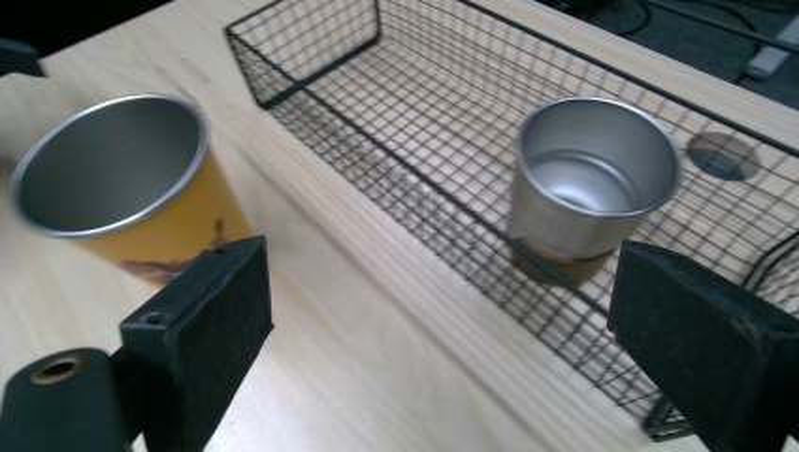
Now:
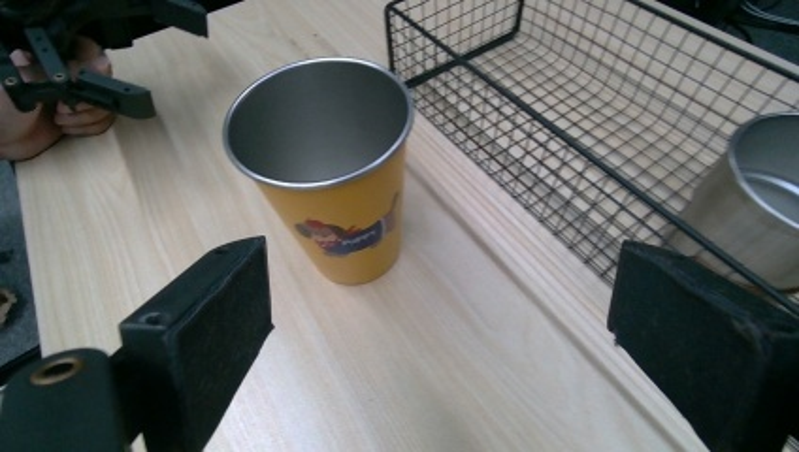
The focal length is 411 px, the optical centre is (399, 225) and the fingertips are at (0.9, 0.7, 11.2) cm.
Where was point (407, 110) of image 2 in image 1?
[201, 138]
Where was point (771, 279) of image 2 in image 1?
[578, 251]
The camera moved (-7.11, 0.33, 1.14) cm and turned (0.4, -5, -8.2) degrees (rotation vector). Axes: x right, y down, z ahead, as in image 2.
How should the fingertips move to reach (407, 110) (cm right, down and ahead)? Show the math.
In image 1: (201, 138)
Lens distortion: small
Corrected for the turn = (201, 138) rotated by (-0.4, 5, 8.2) degrees = (257, 120)
Disparity in x = 257 - 407 = -150 px
Pixels from centre = 257 - 399 = -142 px
Depth = (focal length * move right - pixels from centre * move ahead) / disparity = (411 * (-7.11) - (-142) * 1.14) / (-150) = (-2922.21 - (-161.88)) / (-150) = -2760.33 / (-150) = 18.4 cm
Right of the camera = (x - centre x) * depth / focal length = (407 - 399) * 18.4 / 411 = 0.4 cm
Down from the camera = (y - centre y) * depth / focal length = (110 - 225) * 18.4 / 411 = -5.1 cm
Offset = (right, down, depth) - fingertips = (0.4, -5.1, 18.4) - (0.9, 0.7, 11.2) = (-0.5, -5.8, 7.2) cm
Between the fingers? no
